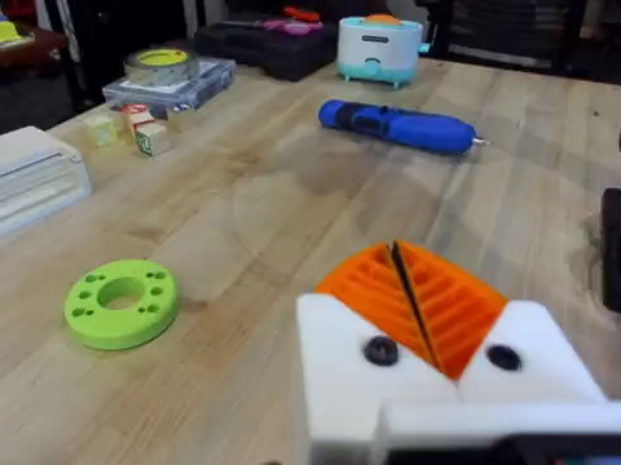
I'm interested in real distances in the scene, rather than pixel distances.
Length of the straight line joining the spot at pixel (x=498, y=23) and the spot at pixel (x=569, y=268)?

Around 145.6 centimeters.

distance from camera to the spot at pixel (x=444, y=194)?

Roughly 53.8 centimeters from the viewpoint.

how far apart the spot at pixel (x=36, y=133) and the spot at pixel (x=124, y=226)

About 16.8 centimeters apart.

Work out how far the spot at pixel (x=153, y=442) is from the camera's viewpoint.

It's 29.3 centimeters away.

